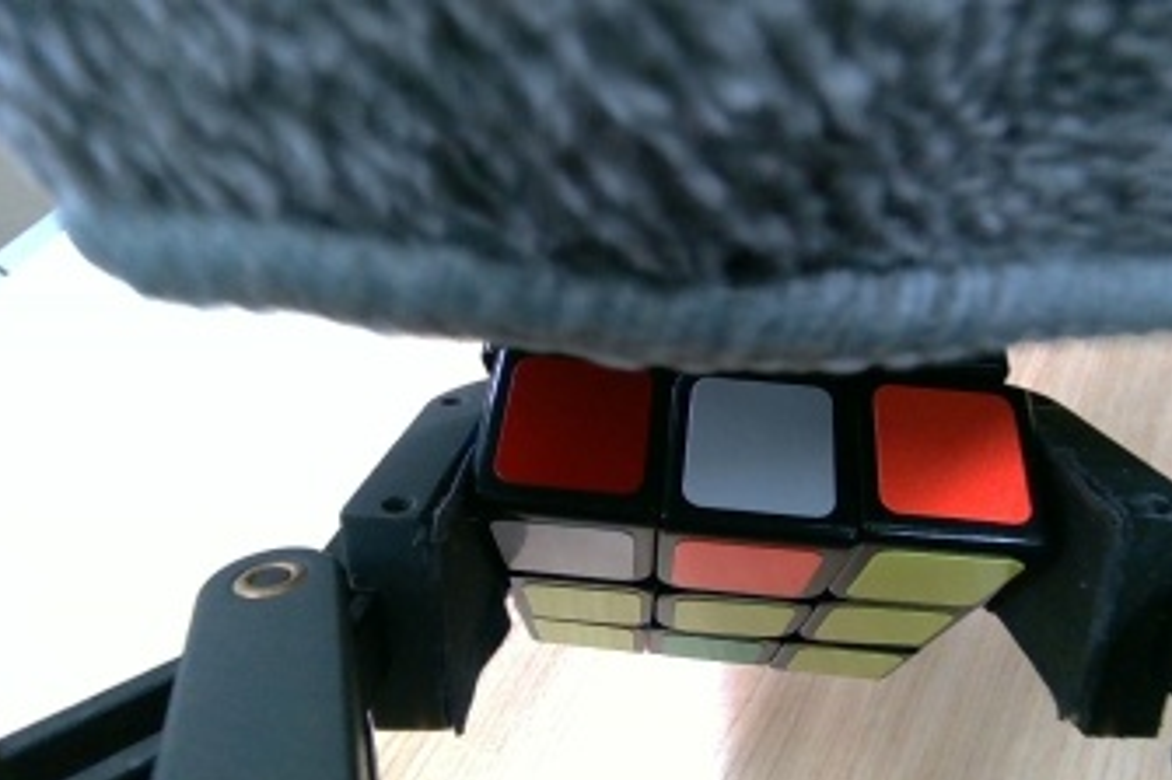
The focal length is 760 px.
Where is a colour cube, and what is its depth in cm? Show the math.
Pixel: (746, 519)
Opposite edges: (483, 511), (1039, 519)
Span in pixels = √((1039 - 483)² + (519 - 511)²) = 556 px
Actual span ≈ 5.9 cm
Depth = focal length × actual span / span in pixels = 760 × 5.9 / 556 = 8.1 cm
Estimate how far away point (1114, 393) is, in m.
0.188
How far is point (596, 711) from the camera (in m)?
0.175
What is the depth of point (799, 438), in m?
0.084
